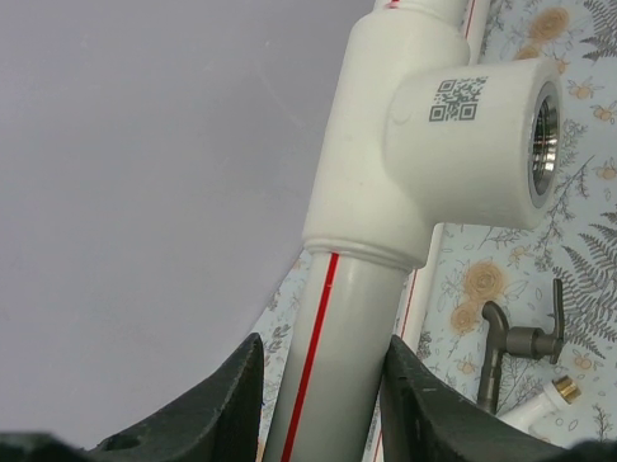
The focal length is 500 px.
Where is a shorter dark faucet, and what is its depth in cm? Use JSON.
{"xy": [522, 342], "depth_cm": 44.6}
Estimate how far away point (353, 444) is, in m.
0.126
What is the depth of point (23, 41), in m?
0.385
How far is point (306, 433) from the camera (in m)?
0.123
